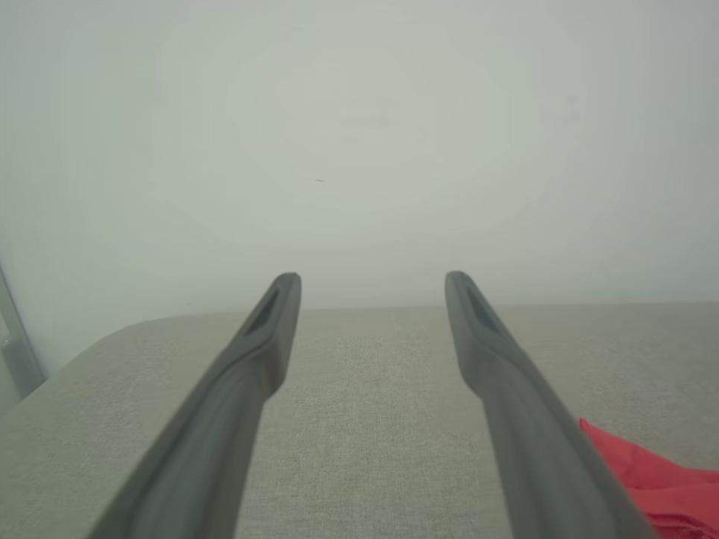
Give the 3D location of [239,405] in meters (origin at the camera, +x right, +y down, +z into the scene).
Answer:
(-0.023, 0.026, 0.073)

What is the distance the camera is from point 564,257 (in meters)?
0.654

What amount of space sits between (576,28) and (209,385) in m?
0.697

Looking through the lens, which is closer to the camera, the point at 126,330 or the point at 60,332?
the point at 126,330

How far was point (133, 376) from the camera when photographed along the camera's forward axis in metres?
0.408

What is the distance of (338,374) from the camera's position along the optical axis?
0.377m

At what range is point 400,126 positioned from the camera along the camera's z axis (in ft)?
1.904

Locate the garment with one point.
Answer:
[717, 490]

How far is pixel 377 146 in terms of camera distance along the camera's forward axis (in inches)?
23.38

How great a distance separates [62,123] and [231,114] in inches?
11.13

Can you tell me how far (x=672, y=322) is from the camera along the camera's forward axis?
433 millimetres

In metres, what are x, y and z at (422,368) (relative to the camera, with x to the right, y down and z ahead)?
(0.066, 0.102, 0.378)

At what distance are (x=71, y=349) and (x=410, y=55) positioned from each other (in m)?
0.869

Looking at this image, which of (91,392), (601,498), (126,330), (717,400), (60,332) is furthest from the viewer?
(60,332)

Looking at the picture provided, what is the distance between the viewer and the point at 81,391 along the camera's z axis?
395 mm

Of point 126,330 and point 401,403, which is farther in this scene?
point 126,330

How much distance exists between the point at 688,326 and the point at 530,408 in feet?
1.727

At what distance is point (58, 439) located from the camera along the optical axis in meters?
0.332
